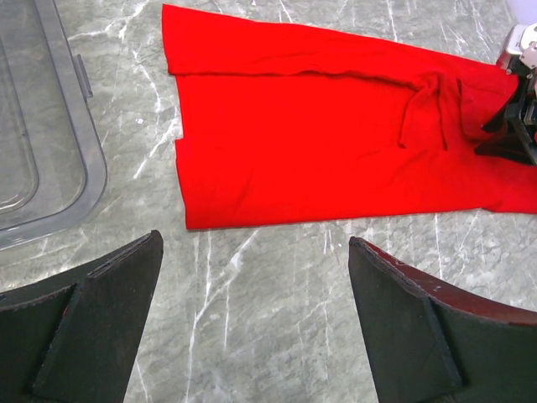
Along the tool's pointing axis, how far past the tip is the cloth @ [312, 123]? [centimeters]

25.7 cm

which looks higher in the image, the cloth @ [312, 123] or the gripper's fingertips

the cloth @ [312, 123]

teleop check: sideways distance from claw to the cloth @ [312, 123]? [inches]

2.3 in to the right

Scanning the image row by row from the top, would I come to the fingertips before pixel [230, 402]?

yes

